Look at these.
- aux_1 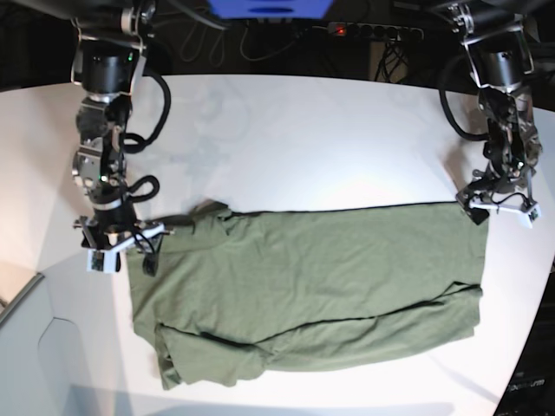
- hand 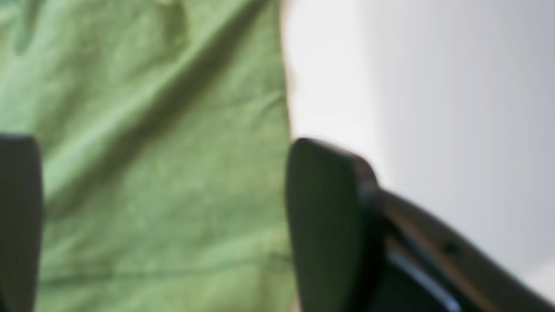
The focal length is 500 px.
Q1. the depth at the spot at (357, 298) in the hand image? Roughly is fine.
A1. Approx. 9 centimeters

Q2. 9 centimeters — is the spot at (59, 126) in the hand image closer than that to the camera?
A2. No

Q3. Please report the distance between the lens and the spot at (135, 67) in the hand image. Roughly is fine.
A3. Approx. 22 centimeters

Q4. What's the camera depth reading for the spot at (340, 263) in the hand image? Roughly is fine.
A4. Approx. 9 centimeters

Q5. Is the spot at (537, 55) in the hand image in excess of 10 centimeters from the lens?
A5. Yes

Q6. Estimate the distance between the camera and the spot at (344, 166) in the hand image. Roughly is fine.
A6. Approx. 9 centimeters

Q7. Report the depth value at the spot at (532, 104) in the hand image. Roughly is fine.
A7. Approx. 24 centimeters

